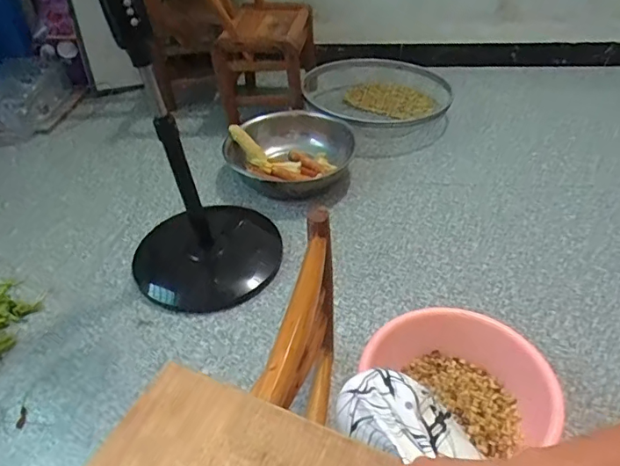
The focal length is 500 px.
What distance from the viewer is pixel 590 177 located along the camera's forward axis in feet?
4.713

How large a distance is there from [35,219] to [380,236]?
3.050 ft

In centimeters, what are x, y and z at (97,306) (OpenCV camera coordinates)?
(-47.7, 16.4, 111.2)

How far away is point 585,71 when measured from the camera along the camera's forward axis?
1928 mm

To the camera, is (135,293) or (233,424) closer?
(233,424)

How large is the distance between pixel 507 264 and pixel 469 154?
1.444ft

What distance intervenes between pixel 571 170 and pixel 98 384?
136.5cm

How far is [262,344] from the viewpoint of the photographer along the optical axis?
3.368 ft

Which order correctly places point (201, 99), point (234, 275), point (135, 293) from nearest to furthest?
1. point (135, 293)
2. point (234, 275)
3. point (201, 99)

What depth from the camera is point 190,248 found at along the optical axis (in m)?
1.157

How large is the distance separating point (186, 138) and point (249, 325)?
2.647ft

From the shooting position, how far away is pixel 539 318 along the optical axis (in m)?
1.049

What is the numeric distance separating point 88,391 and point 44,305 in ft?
0.893

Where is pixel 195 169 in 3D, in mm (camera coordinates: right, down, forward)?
(-345, -192, 1496)

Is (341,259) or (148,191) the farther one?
(148,191)

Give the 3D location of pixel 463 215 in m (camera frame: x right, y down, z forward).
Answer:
(0.400, -0.045, 1.296)

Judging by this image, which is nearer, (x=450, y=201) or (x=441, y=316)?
(x=441, y=316)

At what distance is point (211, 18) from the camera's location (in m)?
1.613

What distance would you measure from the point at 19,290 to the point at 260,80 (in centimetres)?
103.3

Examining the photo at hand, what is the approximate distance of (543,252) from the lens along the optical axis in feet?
3.913

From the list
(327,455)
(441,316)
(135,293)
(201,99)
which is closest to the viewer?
(327,455)

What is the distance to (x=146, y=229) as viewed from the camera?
1.301 meters

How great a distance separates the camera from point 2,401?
942mm
